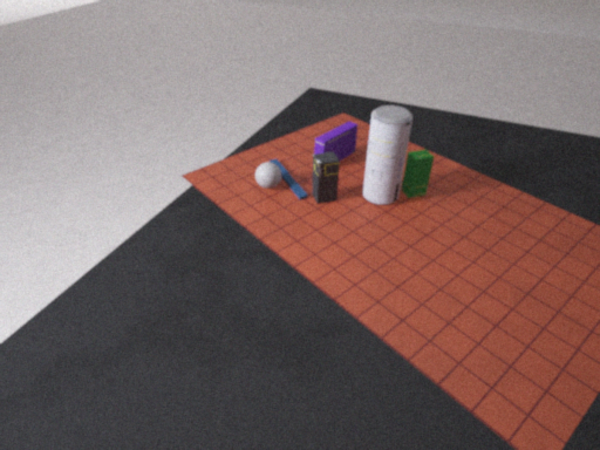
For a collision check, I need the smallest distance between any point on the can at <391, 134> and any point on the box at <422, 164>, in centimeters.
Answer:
~1.1 centimetres
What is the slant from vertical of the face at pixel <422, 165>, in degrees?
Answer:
~0 deg
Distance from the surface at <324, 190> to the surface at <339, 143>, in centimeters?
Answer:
~12.4 centimetres
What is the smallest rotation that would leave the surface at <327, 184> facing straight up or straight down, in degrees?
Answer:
~90 deg
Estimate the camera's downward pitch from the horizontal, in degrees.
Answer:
~38 deg
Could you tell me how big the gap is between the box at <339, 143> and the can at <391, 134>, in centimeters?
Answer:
~8.4 centimetres
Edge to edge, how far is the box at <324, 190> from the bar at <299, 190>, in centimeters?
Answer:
~0.9 centimetres
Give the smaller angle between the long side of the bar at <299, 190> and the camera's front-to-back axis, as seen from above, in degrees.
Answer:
~25 deg
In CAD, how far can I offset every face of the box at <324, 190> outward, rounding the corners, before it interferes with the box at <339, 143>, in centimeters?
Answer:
~6.1 centimetres
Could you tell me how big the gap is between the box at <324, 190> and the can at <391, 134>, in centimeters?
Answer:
~4.1 centimetres
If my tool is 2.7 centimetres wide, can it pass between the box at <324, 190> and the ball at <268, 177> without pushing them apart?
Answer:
yes
